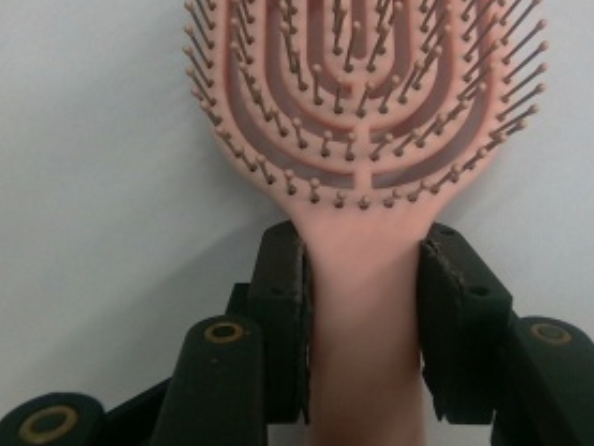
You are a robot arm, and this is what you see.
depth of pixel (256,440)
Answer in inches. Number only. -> 2.0
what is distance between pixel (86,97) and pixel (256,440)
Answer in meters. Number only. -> 0.102
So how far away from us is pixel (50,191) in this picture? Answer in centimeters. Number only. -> 12.0
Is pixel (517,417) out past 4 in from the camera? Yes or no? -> No.
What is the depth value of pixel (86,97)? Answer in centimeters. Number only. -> 12.1
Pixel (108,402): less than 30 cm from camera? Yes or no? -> Yes.
